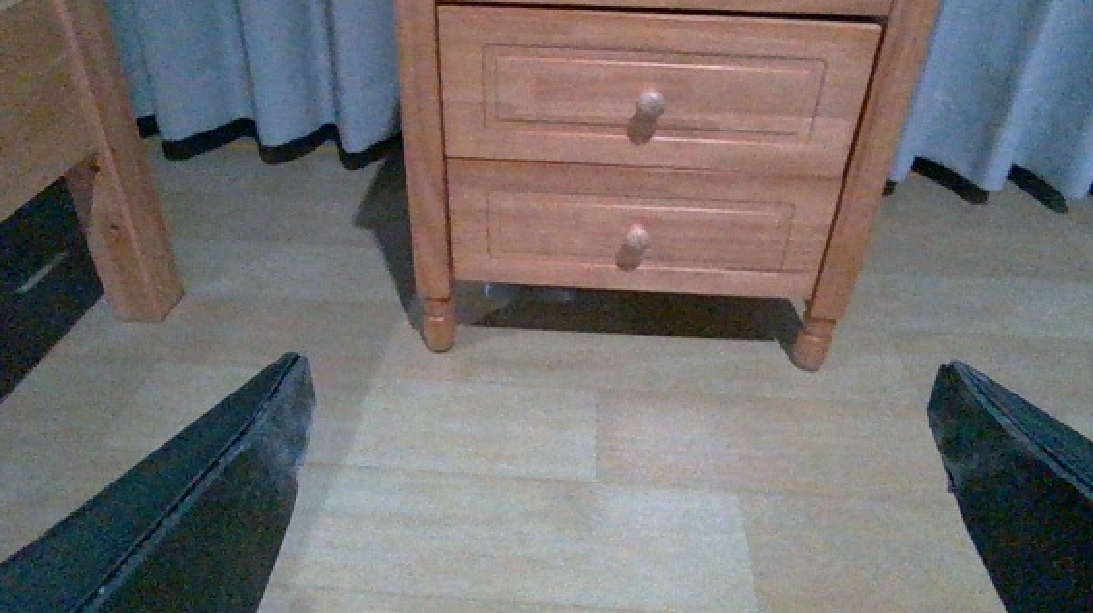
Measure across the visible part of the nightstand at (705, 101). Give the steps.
True span ≈ 42.9 cm
Edges: (403, 86), (905, 112)
Apparent span = √((905 - 403)² + (112 - 86)²) = 503 px
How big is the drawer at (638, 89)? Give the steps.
True span ≈ 35.9 cm
Edges: (442, 79), (861, 101)
Apparent span = √((861 - 442)² + (101 - 79)²) = 420 px
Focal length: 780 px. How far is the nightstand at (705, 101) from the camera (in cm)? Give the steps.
Distance = focal length × true span / apparent span = 780 × 42.9 / 503 = 66.5 cm
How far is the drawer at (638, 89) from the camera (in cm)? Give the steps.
Distance = focal length × true span / apparent span = 780 × 35.9 / 420 = 66.7 cm
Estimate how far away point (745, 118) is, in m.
0.671
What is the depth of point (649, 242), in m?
0.740
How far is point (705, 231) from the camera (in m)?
0.732
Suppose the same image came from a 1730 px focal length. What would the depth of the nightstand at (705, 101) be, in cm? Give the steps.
Distance = focal length × true span / apparent span = 1730 × 42.9 / 503 = 147.5 cm
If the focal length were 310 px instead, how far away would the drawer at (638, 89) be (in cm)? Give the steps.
Distance = focal length × true span / apparent span = 310 × 35.9 / 420 = 26.5 cm
